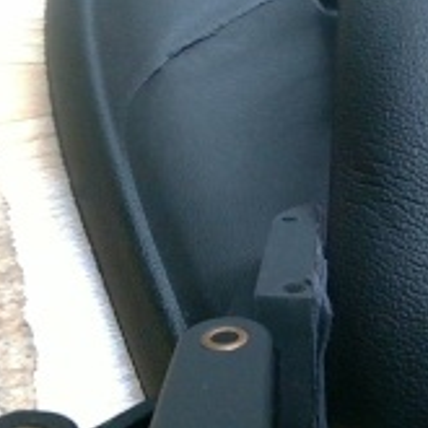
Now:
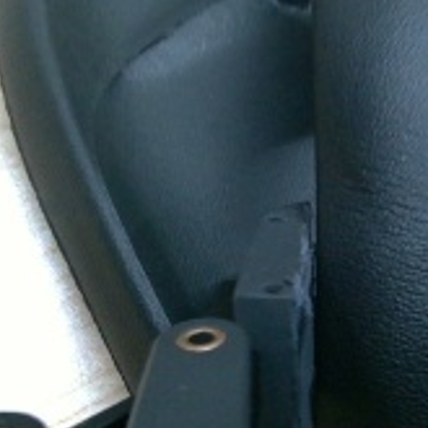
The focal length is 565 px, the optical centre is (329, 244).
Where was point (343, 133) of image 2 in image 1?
moved
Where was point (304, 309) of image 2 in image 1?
on the gripper
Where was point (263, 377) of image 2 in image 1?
on the gripper
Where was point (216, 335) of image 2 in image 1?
on the gripper
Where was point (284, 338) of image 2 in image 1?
on the gripper
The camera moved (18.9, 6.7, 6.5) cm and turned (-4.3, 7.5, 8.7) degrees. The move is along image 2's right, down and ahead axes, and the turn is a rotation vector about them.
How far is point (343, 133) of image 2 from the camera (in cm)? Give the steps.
Match in image 1: it moved, so can't triangulate
Depth ≈ 8.1 cm
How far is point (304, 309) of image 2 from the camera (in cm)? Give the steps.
Match in image 1: it moves with the camera, so can't triangulate
Depth ≈ 7.6 cm
